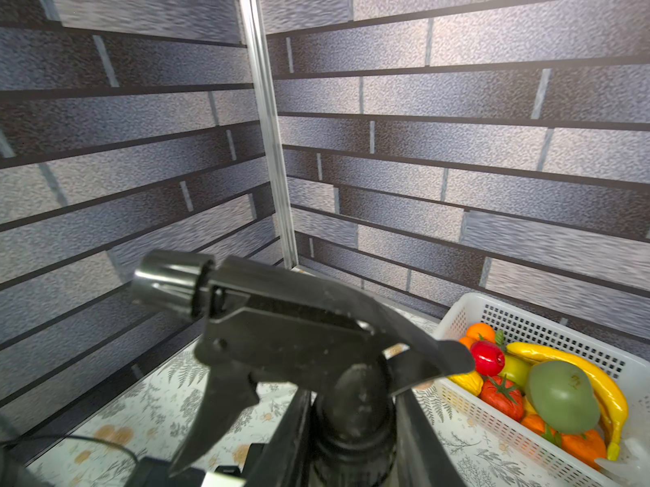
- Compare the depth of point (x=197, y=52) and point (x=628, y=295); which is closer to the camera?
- Point (x=628, y=295)
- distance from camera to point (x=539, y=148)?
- 46.6 centimeters
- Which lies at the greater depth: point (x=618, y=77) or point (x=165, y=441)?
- Point (x=165, y=441)
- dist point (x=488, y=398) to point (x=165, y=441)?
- 59.5 centimeters
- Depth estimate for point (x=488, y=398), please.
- 46.0 centimeters
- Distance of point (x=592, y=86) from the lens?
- 39.6 centimeters
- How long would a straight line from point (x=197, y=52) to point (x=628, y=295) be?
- 99.8 centimeters
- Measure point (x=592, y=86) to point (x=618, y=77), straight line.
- 3.0 centimeters
